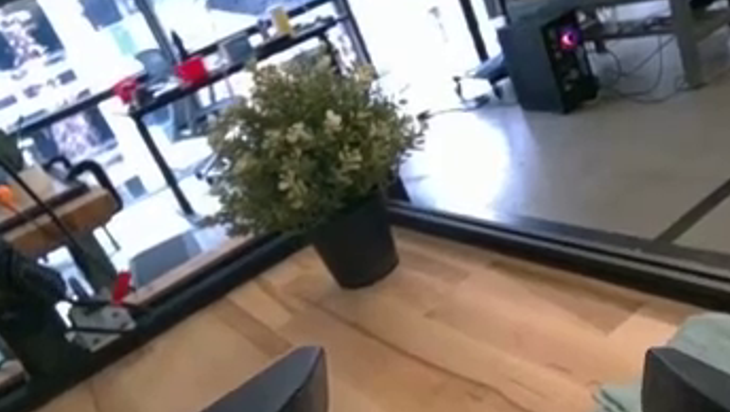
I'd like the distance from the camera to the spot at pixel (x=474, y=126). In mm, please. 3424 millimeters
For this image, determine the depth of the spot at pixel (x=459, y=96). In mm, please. 3663 millimeters
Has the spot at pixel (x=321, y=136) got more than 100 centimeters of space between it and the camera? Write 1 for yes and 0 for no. 0
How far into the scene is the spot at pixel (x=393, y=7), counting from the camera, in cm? 368.9 centimeters
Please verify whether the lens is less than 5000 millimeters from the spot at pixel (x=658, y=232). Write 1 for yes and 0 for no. 1
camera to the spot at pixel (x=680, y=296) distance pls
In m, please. 0.449 meters
